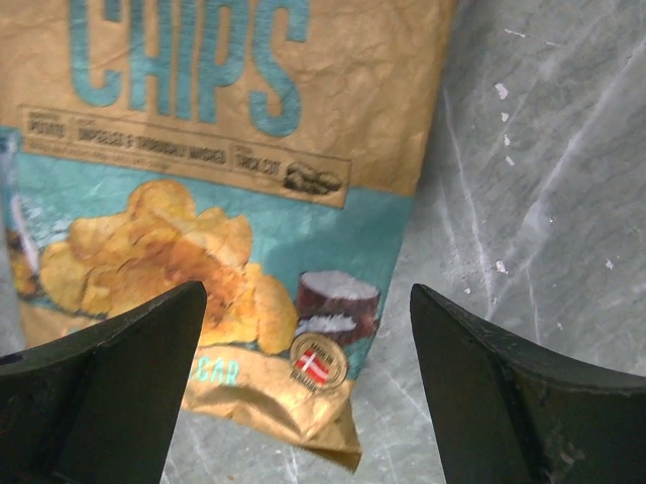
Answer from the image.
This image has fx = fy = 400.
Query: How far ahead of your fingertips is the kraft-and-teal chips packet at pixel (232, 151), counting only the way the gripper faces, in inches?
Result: Approximately 2.2 in
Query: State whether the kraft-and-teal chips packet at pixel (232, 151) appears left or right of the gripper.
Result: Left
